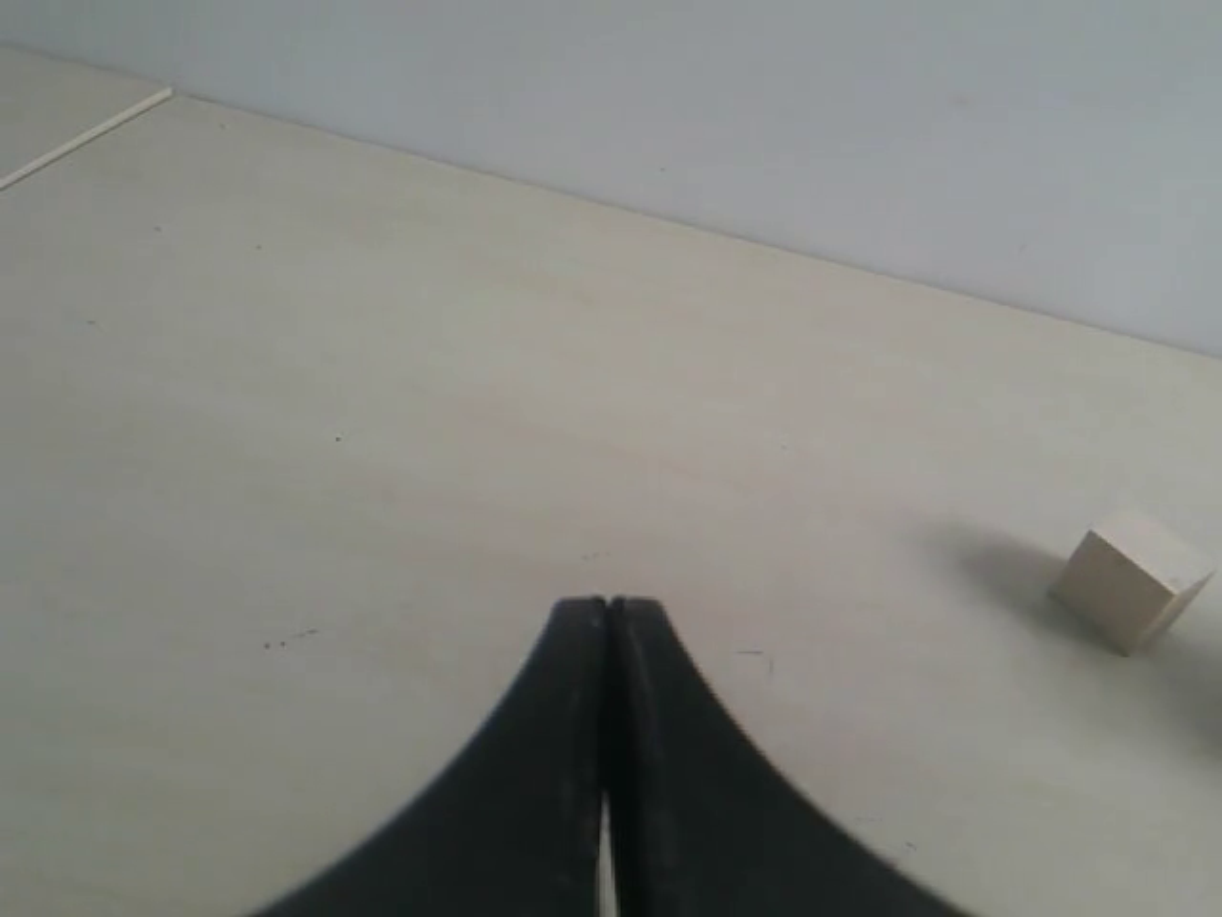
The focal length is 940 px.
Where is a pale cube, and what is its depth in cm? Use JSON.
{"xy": [1137, 579], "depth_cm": 39.2}
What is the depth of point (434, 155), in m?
0.681
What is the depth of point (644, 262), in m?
0.613
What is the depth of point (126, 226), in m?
0.525
